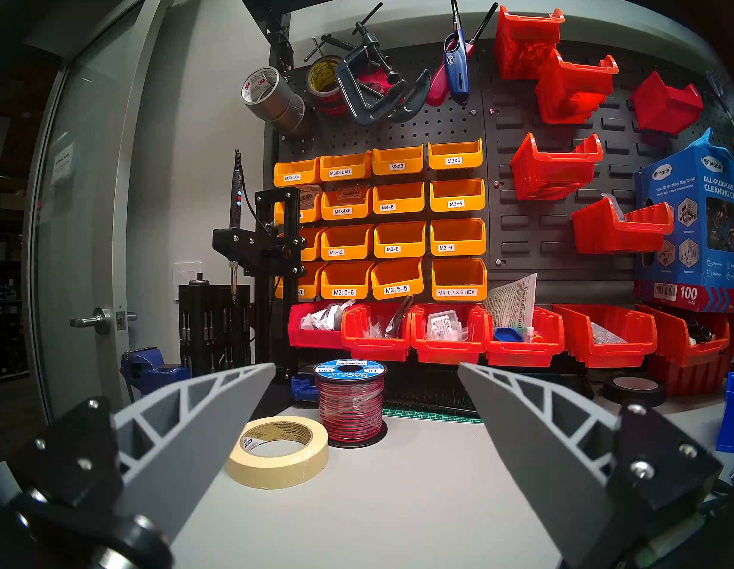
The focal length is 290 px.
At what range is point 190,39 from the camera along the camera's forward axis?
87.8cm

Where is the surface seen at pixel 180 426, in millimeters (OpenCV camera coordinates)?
(-48, 36, 66)

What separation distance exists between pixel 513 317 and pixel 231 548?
0.433 metres

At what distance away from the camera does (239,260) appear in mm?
437

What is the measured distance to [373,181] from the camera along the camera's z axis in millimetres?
551

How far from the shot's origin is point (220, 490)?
24.3cm

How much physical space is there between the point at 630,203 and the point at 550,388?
63.1cm

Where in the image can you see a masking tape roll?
(279, 450)

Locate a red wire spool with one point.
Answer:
[349, 405]

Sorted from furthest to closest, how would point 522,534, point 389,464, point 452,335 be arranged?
point 452,335 > point 389,464 > point 522,534

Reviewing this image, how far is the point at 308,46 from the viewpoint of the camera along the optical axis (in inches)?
29.83

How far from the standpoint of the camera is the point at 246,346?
0.535m

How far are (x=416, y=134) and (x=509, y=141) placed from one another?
0.603 feet

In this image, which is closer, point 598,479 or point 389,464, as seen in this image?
point 598,479

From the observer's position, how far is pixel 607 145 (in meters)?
0.481

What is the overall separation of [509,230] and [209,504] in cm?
60.1

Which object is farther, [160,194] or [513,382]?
[160,194]

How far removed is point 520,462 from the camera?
0.235 feet

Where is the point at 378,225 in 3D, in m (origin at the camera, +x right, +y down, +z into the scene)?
(0.023, -0.112, 0.548)
